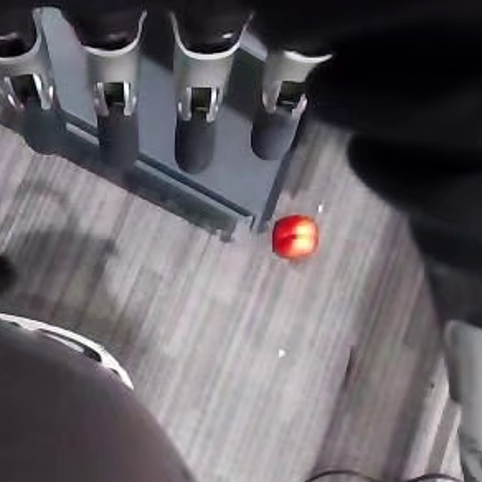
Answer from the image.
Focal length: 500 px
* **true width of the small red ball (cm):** 5.7
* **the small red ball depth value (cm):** 65.1
